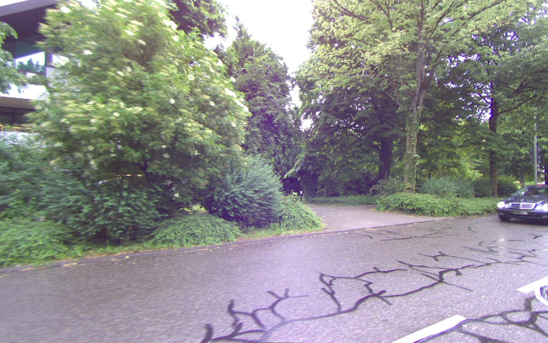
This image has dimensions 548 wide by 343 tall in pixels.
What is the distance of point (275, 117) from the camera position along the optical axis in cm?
1187

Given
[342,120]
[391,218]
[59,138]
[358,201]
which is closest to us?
[59,138]

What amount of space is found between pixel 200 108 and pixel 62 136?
309 centimetres

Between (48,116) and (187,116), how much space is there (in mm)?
2639

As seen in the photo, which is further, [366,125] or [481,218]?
[366,125]

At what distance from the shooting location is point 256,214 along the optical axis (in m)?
8.13

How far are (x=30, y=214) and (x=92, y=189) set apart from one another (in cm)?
159

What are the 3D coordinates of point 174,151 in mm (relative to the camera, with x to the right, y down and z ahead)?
(-2642, -547, 7283)

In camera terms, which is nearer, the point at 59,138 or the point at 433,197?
the point at 59,138

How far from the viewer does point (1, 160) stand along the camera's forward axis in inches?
252

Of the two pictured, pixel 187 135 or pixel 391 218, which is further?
pixel 391 218

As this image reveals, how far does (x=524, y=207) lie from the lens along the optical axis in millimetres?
10461

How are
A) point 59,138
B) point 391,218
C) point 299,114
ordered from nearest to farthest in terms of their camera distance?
point 59,138
point 391,218
point 299,114

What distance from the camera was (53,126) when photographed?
18.6 ft

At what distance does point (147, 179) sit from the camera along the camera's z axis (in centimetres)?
741

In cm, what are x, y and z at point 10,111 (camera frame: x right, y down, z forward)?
(-1743, -393, 1845)

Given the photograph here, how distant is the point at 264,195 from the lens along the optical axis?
808 cm

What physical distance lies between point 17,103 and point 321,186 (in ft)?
74.2

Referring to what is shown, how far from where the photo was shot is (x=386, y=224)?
30.6ft

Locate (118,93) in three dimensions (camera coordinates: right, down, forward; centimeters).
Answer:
(-319, -155, 566)

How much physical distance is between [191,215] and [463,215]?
11397 millimetres

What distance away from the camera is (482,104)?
749 inches

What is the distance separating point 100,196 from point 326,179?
20.4 m
